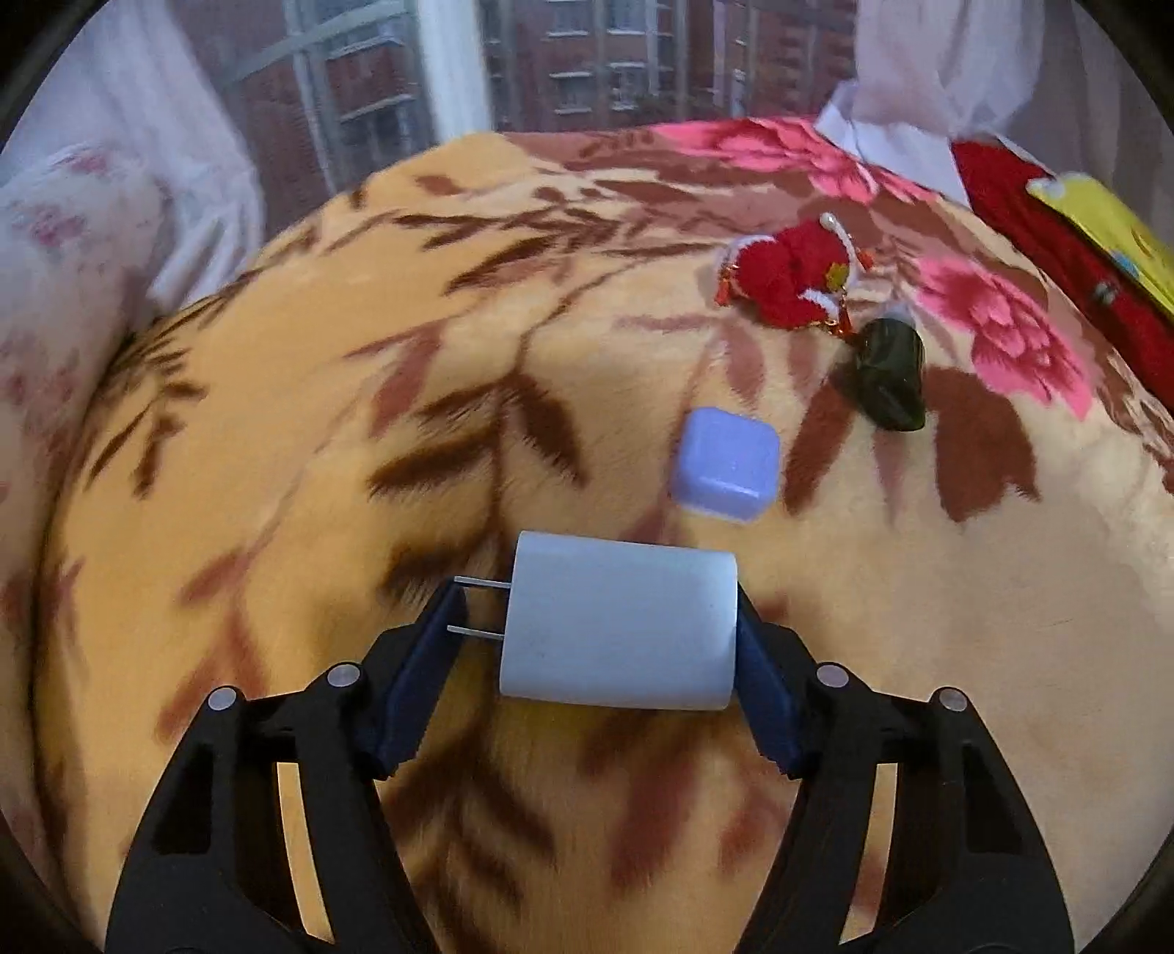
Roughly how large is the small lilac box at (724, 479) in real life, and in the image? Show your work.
True span ≈ 3.3 cm
Opposite edges: (715, 516), (742, 415)
Span in the image = sqrt((742 - 715)^2 + (516 - 415)^2) = 105 px
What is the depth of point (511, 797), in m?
0.092
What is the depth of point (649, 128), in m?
0.375
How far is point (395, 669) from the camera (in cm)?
7.7
